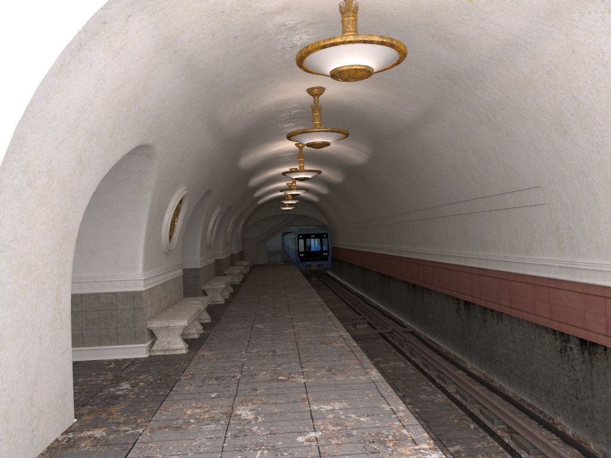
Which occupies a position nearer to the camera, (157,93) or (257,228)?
(157,93)

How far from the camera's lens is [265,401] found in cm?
540

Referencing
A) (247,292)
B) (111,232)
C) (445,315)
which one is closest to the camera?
(111,232)

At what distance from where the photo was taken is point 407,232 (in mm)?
14182

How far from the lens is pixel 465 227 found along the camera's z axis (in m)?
9.88

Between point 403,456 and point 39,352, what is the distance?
3.02 meters

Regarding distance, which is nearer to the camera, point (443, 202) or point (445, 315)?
point (443, 202)

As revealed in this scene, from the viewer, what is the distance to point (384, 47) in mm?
4481

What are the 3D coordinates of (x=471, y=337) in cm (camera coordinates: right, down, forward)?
(322, 212, 1029)

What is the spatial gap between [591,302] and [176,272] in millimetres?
7216

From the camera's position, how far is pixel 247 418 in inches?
193

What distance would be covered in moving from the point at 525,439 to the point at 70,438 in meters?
5.14

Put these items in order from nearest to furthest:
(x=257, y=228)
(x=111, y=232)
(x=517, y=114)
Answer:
(x=517, y=114)
(x=111, y=232)
(x=257, y=228)

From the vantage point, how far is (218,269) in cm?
1974

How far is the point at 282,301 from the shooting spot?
45.2 feet

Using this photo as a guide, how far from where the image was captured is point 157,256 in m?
8.76

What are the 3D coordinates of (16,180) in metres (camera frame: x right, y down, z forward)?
(-2.03, -0.34, 3.72)

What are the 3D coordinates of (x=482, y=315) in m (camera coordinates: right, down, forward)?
(3.23, 1.58, 9.67)

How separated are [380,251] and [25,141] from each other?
50.0ft

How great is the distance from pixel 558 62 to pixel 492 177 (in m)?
3.10

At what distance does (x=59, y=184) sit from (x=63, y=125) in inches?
23.4

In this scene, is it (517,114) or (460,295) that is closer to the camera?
(517,114)

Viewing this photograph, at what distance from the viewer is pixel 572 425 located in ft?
22.4
